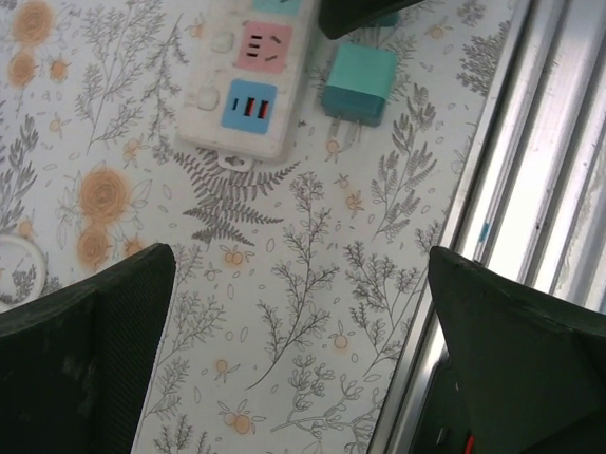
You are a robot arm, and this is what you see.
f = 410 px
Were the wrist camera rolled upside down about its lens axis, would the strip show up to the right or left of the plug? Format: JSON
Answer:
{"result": "right"}
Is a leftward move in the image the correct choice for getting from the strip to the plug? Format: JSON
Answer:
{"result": "no"}
